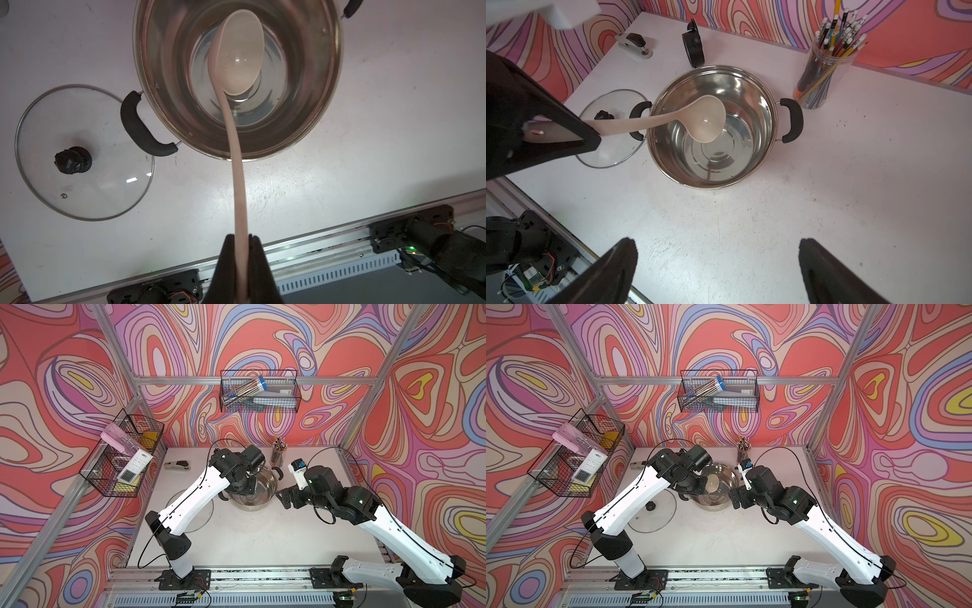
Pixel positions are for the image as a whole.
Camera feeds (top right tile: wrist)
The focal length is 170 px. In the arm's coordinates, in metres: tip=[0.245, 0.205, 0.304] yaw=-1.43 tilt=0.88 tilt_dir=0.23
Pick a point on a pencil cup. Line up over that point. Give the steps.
Pencil cup: at (822, 70)
Going straight down, the gripper lands at: (735, 235)
Error right in the image ≈ 0.192 m
Error up in the image ≈ 0.293 m
Image right, in the arm's axes = (cos(yaw), sin(yaw)) = (cos(-1.43), sin(-1.43)) = (0.140, -0.990)
Image up, in the arm's axes = (-sin(yaw), cos(yaw)) = (0.990, 0.140)
Move = error right × image right + error up × image up = 0.192 × (0.140, -0.990) + 0.293 × (0.990, 0.140) = (0.317, -0.149) m
New position = tip + move = (0.245, 0.205) + (0.317, -0.149) = (0.562, 0.056) m
Length of the move = √(0.317² + (-0.149)²) = 0.350 m
Lined up before moving (within 0.02 m)? 0.350 ≥ 0.02, so no
